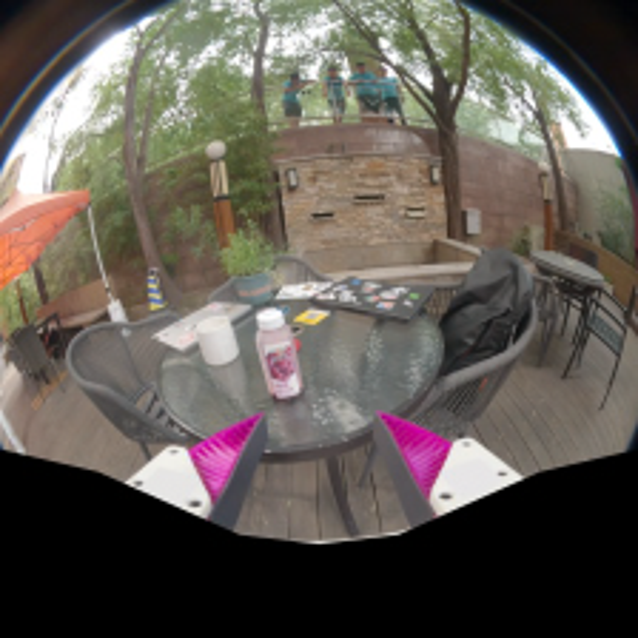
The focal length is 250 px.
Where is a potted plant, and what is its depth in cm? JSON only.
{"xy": [249, 257], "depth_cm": 85.8}
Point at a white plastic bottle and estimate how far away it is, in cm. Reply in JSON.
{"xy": [274, 343], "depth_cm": 39.1}
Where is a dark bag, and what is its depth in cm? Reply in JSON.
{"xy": [488, 309], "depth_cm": 59.7}
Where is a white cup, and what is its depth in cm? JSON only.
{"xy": [215, 334], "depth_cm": 53.1}
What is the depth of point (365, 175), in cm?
311.2
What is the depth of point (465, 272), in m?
2.001
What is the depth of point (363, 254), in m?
3.580
